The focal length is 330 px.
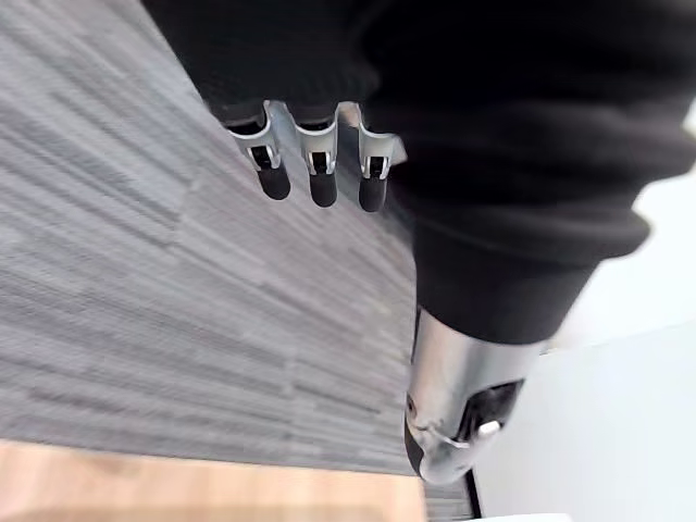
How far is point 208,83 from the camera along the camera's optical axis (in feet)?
0.203

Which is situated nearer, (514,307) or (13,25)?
(514,307)

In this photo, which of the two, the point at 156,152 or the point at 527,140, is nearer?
the point at 527,140

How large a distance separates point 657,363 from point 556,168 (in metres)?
1.308

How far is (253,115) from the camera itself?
0.372 feet

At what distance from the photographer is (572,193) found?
3.05 inches

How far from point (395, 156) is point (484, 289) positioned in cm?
9.4

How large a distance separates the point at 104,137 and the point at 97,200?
152 mm

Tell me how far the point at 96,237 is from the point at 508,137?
0.688 metres

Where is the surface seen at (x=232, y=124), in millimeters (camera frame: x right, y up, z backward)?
(-44, 53, -119)

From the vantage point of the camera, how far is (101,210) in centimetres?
59.0

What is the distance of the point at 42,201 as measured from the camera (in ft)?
1.719

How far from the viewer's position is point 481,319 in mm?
115

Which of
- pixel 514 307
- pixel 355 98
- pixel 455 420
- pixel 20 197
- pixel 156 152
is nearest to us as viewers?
pixel 355 98

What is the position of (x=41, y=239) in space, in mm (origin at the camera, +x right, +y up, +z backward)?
(-478, 48, -502)

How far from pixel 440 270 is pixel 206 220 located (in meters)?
0.767

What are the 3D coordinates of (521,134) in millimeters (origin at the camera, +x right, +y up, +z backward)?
(34, 28, -68)

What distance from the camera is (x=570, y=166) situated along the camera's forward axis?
71mm

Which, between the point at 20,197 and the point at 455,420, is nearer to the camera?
the point at 455,420

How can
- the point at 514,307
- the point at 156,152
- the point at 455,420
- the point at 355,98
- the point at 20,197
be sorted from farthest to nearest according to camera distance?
the point at 156,152 → the point at 20,197 → the point at 455,420 → the point at 514,307 → the point at 355,98

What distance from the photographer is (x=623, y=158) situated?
0.070 metres

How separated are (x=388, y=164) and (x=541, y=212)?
0.321 ft

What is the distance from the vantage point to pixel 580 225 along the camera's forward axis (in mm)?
83
